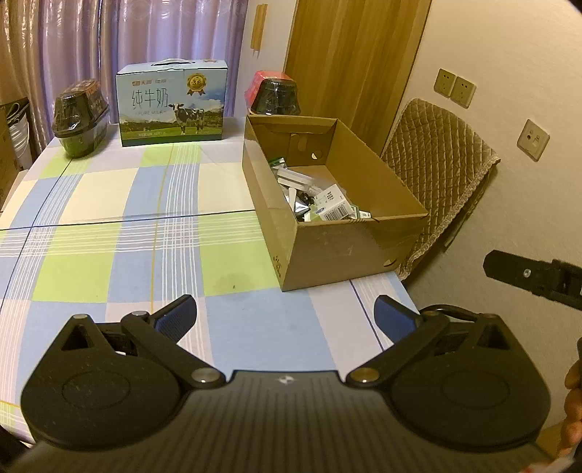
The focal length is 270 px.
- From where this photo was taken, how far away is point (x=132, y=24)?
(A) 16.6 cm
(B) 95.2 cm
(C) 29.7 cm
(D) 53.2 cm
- (B) 95.2 cm
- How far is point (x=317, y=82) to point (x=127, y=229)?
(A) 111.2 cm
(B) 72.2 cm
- (B) 72.2 cm
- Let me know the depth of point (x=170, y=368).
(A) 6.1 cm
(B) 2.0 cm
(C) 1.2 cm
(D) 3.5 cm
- (A) 6.1 cm
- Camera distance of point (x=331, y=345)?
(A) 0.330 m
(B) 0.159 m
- (A) 0.330 m
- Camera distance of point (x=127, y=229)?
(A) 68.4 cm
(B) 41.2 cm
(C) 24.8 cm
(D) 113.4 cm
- (B) 41.2 cm
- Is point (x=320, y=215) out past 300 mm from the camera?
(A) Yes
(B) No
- (A) Yes
